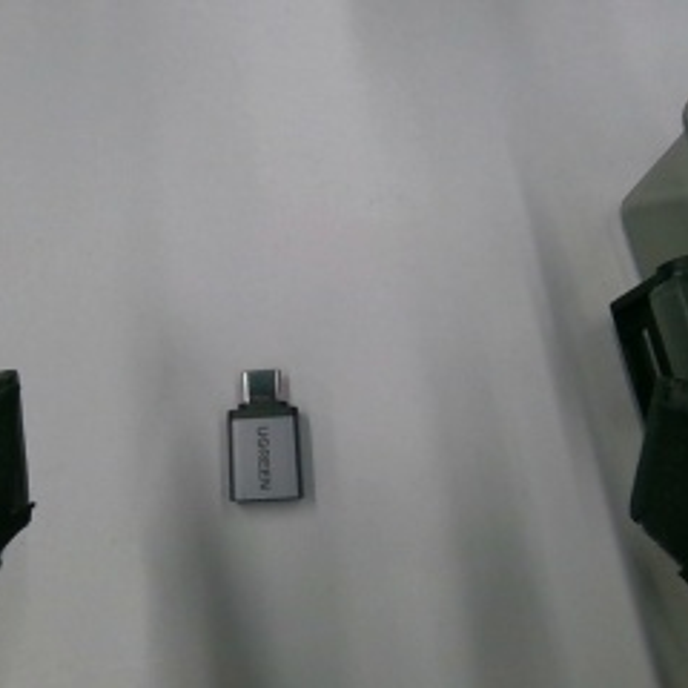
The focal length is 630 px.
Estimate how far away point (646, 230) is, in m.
0.131
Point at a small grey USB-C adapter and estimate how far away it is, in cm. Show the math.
Position in the image: (265, 422)
Edge pixels: (266, 371), (266, 500)
Size in pixels = 500 - 371 = 129 px
Physical size ≈ 2.6 cm
Distance from the camera = focal length · physical size / size in pixels = 630 · 2.6 / 129 = 12.7 cm
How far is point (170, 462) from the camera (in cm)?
13.1
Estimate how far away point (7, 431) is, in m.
0.082
